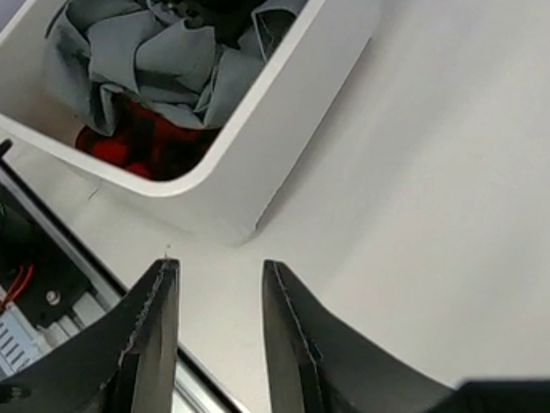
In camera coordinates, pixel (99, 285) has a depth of 60.3 centimetres.
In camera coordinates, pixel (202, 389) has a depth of 53.3 centimetres.
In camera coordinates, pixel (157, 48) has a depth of 48.2 centimetres.
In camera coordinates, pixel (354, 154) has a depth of 59.5 centimetres.
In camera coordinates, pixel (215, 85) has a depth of 48.8 centimetres.
